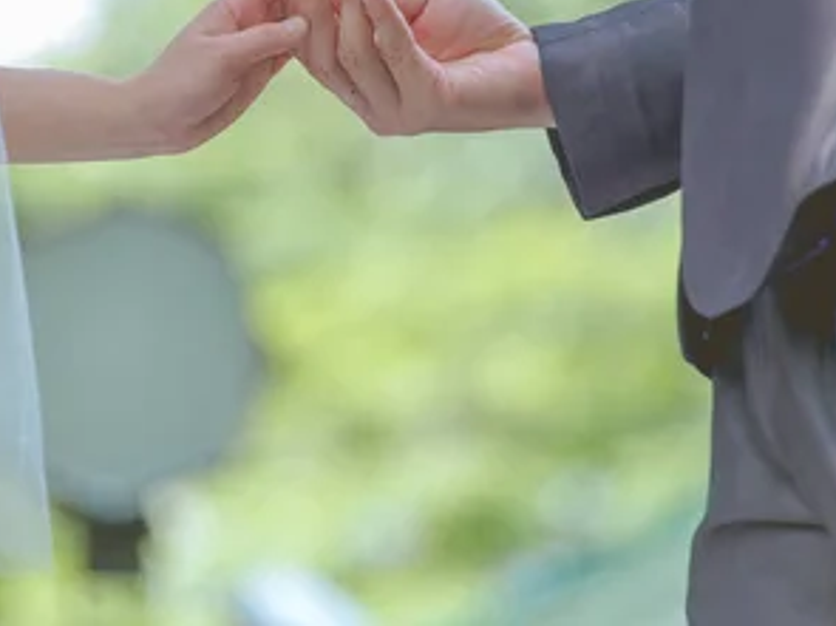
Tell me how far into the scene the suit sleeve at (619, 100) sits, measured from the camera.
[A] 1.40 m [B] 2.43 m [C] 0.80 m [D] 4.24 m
B
